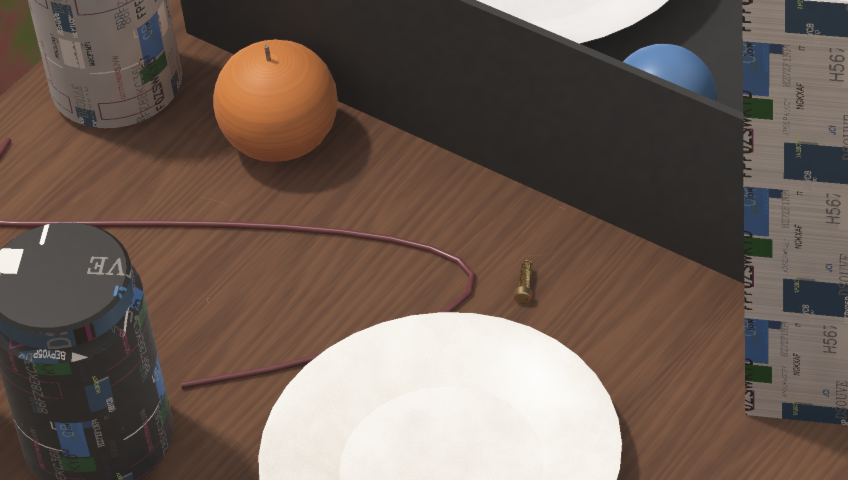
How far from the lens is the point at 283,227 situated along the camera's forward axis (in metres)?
1.624

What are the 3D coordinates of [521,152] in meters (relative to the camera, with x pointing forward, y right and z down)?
(1.616, 0.051, -0.046)

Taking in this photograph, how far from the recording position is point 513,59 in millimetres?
1566

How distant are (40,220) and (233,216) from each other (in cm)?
10.4

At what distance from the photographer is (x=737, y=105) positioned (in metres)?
1.657

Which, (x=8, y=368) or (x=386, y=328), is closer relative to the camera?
(x=8, y=368)

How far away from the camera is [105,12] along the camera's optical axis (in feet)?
5.308

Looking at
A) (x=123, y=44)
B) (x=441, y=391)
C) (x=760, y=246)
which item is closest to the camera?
(x=760, y=246)

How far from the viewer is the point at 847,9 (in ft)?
4.271

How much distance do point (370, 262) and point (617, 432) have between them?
184 mm

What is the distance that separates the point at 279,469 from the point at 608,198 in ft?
0.769

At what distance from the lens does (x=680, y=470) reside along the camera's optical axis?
58.96 inches

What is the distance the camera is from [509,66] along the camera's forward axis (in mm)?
1572

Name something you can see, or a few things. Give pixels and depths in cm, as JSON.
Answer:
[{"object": "bolt", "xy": [524, 284], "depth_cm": 157.7}]

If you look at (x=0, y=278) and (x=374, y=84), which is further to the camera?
(x=374, y=84)

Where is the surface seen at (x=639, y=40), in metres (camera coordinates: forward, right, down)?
(1.697, 0.119, -0.110)

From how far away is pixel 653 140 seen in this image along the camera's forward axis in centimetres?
154.0

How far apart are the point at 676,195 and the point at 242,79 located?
24.1cm
